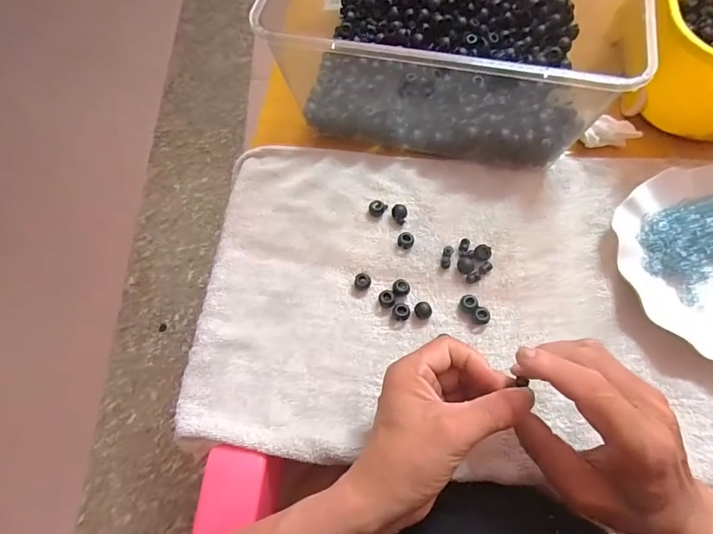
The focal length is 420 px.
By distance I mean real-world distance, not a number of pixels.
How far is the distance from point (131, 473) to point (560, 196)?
90.1 cm

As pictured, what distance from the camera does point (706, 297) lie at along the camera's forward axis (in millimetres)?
364

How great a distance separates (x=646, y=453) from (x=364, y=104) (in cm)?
37.3

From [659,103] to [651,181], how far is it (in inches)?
3.39

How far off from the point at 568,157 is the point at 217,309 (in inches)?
14.93

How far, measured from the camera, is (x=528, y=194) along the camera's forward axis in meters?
0.415

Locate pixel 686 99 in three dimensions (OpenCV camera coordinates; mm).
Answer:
(307, -156, 389)

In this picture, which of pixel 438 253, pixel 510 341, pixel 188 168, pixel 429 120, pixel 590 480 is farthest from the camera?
pixel 188 168

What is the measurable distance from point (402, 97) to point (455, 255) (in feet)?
0.642

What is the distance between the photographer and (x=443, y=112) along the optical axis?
17.39 inches

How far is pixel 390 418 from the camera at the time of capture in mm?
271

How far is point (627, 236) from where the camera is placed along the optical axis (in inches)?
14.71

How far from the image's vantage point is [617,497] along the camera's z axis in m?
0.245

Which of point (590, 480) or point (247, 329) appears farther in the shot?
point (247, 329)

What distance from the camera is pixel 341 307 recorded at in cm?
38.0

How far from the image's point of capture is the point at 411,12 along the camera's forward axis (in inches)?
18.95

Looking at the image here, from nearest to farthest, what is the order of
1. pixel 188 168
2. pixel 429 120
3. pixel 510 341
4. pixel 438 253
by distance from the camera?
pixel 510 341
pixel 438 253
pixel 429 120
pixel 188 168

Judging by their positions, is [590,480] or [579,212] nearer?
[590,480]

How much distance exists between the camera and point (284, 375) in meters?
0.361

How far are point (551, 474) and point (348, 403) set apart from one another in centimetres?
15.4

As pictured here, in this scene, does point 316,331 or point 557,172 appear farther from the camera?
point 557,172

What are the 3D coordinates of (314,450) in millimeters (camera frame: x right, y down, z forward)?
(-34, 147, 334)

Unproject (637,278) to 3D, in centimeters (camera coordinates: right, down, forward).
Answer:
(24.2, 1.0, 36.0)
